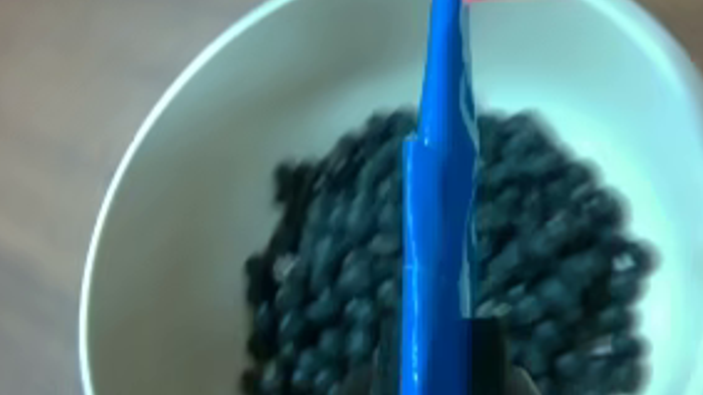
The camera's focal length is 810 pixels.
Question: Who's farther from the camera here, pixel x=371, y=135 or pixel x=604, y=95?
Answer: pixel x=371, y=135

Question: Give me the range from the camera to pixel x=617, y=349.
Answer: 220 millimeters

Question: I'd like the distance from the camera to pixel x=520, y=202.
Answer: 239 millimeters

